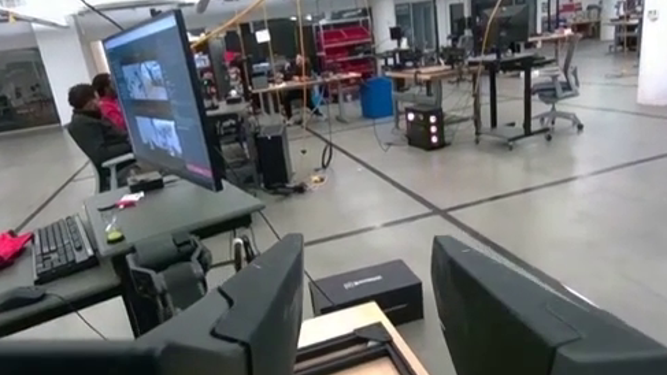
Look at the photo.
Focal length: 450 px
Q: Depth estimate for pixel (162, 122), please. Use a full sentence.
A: Relative to the camera, pixel (162, 122) sits at a depth of 1.22 m.
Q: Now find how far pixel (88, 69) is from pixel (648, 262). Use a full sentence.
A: Taking depth into account, pixel (648, 262) and pixel (88, 69) are 6.15 m apart.
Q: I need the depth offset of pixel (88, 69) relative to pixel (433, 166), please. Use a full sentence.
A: Pixel (88, 69) is farther from the camera than pixel (433, 166) by 0.99 m.
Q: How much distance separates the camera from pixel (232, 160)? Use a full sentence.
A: Pixel (232, 160) sits 4.69 m from the camera.
